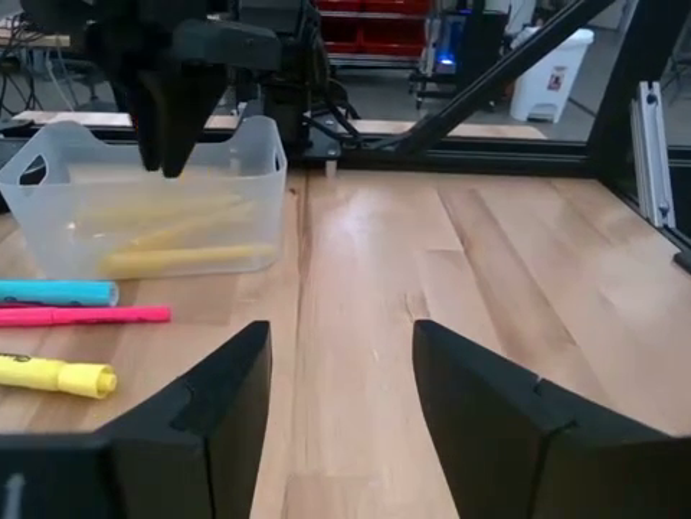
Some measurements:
[INFO] fingertip centering move for the yellow marker at (5, 369): left 18 cm, down 9 cm
[INFO] gripper advance to level with the yellow marker at (5, 369): 12 cm
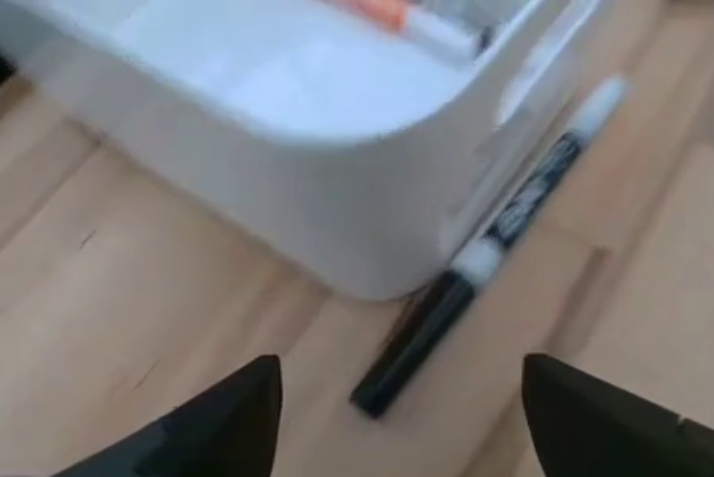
[INFO] gripper advance to level with the black-and-white marker at (485, 254): 5 cm
